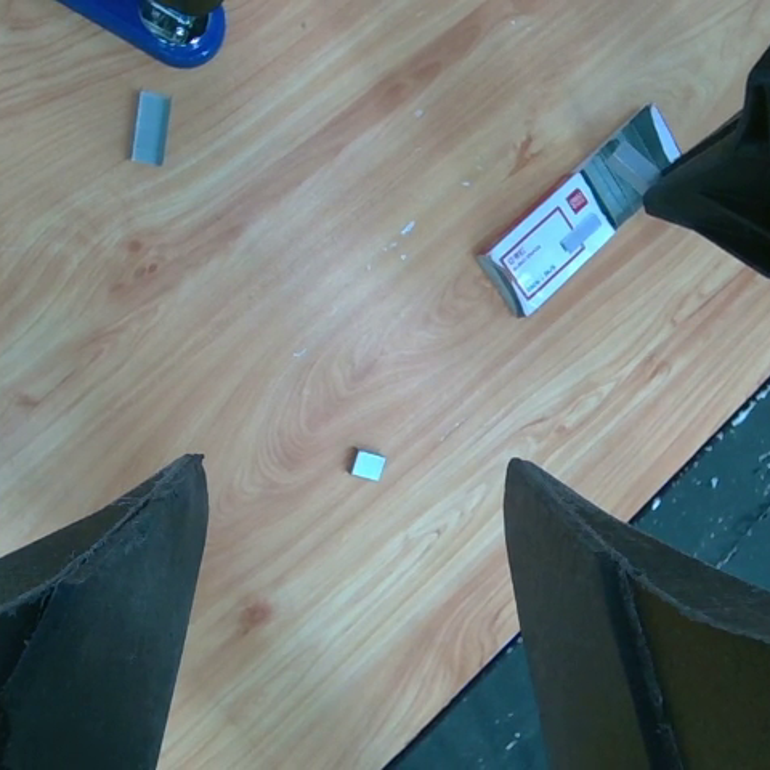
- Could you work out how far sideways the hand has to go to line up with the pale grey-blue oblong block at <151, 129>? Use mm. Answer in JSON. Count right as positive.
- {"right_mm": -86}
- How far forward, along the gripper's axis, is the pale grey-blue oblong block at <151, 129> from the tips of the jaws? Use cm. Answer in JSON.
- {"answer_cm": 18.4}
